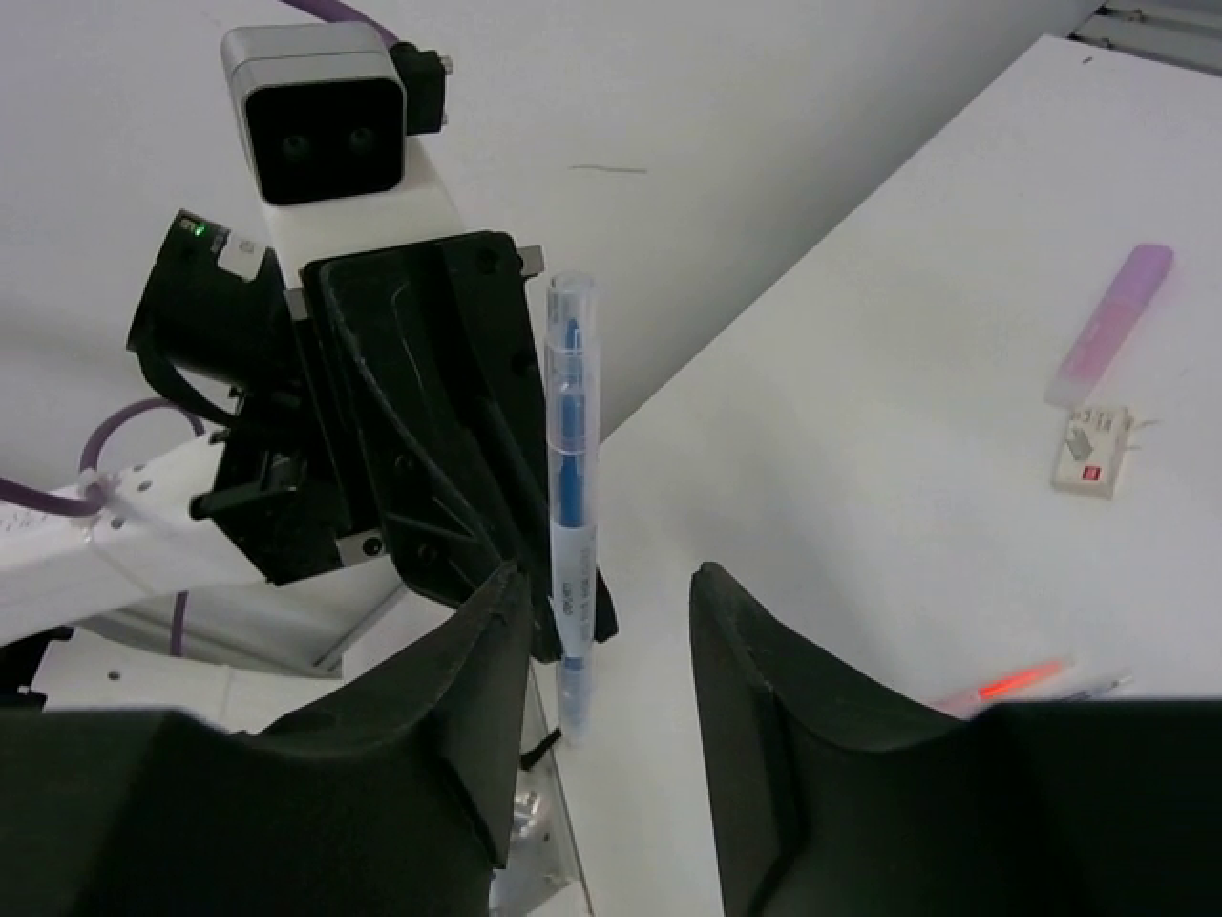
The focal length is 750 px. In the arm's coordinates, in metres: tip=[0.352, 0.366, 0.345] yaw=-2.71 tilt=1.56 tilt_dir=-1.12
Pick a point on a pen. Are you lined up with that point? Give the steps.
Pen: at (569, 344)
Going straight down, the gripper lands at: (1076, 871)
Offset right in the picture ≈ 0.025 m, after correcting for the viewing angle (in raw pixels, the point is left of the landing spot)
Offset up in the picture ≈ 0.015 m
Picture right, in the arm's axes = (cos(yaw), sin(yaw)) = (cos(-2.71), sin(-2.71)) = (-0.908, -0.418)
Picture up, in the arm's axes = (-sin(yaw), cos(yaw)) = (0.418, -0.908)
Move = offset right × picture right + offset up × picture up = 0.025 × (-0.908, -0.418) + 0.015 × (0.418, -0.908) = (-0.016, -0.024) m
Goal = tip + move = (0.352, 0.366) + (-0.016, -0.024) = (0.336, 0.342) m
Distance to move = √((-0.016)² + (-0.024)²) = 0.029 m
Lined up (within 0.02 m)? 0.029 ≥ 0.02, so no
